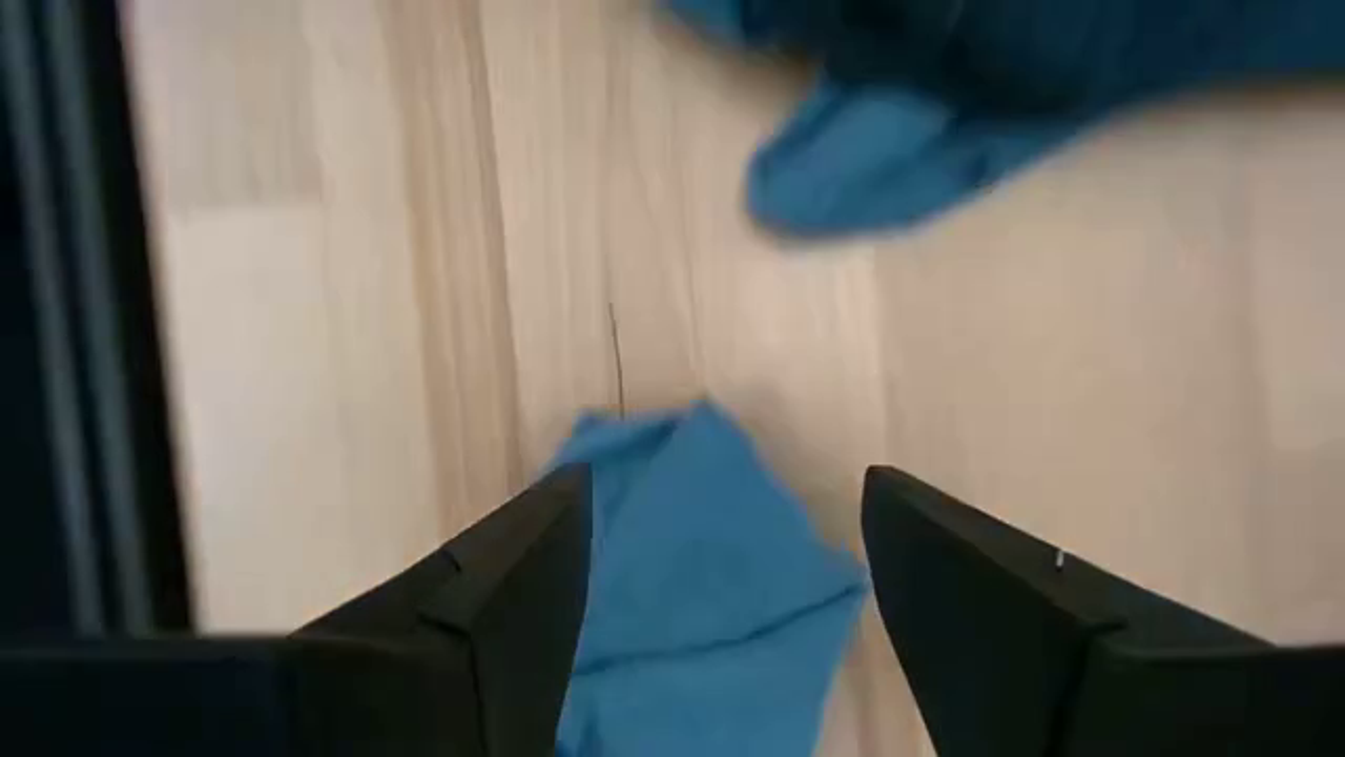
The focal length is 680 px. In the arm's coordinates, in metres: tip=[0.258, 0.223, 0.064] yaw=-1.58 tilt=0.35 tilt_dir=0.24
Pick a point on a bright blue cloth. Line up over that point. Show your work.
Bright blue cloth: at (726, 598)
Where the gripper would land: (740, 451)
Offset right in the picture ~ -0.004 m
Offset up in the picture ~ -0.035 m
Picture right, in the arm's axes = (cos(yaw), sin(yaw)) = (cos(-1.58), sin(-1.58)) = (-0.009, -1.000)
Picture up, in the arm's axes = (-sin(yaw), cos(yaw)) = (1.000, -0.009)
Move = offset right * picture right + offset up * picture up = -0.004 * (-0.009, -1.000) + (-0.035) * (1.000, -0.009) = (-0.035, 0.004) m
New position = tip + move = (0.258, 0.223) + (-0.035, 0.004) = (0.223, 0.227) m
Length of the move = sqrt((-0.035)**2 + 0.004**2) = 0.035 m
Already lined up (within 0.02 m)? 0.035 >= 0.02, so no
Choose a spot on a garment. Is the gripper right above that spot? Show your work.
Garment: at (963, 85)
Where the gripper would land: (740, 451)
Offset right in the picture ~ 0.053 m
Offset up in the picture ~ 0.088 m
Picture right, in the arm's axes = (cos(yaw), sin(yaw)) = (cos(-1.58), sin(-1.58)) = (-0.009, -1.000)
Picture up, in the arm's axes = (-sin(yaw), cos(yaw)) = (1.000, -0.009)
Move = offset right * picture right + offset up * picture up = 0.053 * (-0.009, -1.000) + 0.088 * (1.000, -0.009) = (0.088, -0.054) m
New position = tip + move = (0.258, 0.223) + (0.088, -0.054) = (0.346, 0.169) m
Length of the move = sqrt(0.088**2 + (-0.054)**2) = 0.103 m
Lined up (within 0.02 m)? 0.103 >= 0.02, so no
